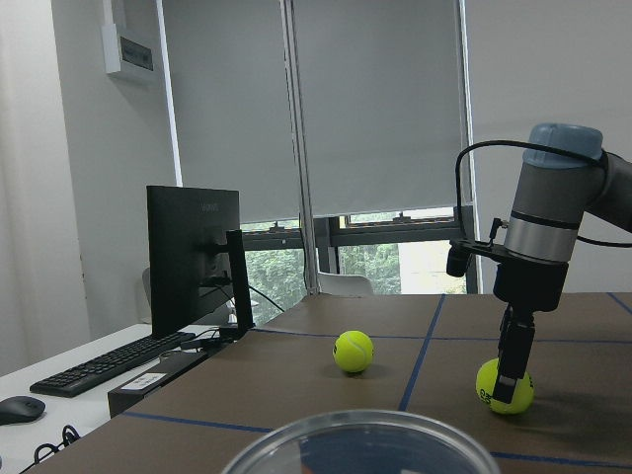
Work out which of the point at [155, 27] and the point at [163, 201] is closer to the camera. Reply in plain English.

The point at [163, 201] is closer to the camera.

Could you figure out which of the point at [178, 277] and the point at [108, 103] is farther away? Reply in plain English.

That's the point at [108, 103].

